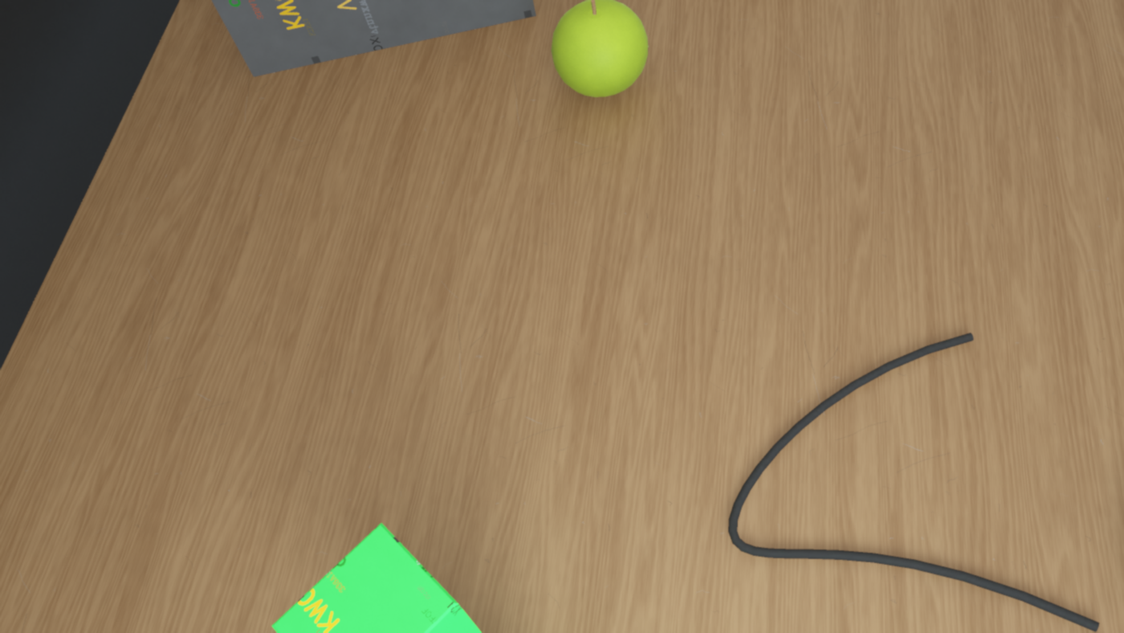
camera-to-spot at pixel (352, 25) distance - 71.0 cm.
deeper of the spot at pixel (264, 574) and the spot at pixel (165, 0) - The spot at pixel (165, 0).
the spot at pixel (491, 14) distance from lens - 72.1 cm.
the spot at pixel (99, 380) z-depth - 61.1 cm.
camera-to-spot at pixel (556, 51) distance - 64.7 cm.
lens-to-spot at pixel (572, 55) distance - 63.7 cm.
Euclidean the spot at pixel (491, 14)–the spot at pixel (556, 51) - 9.9 cm.
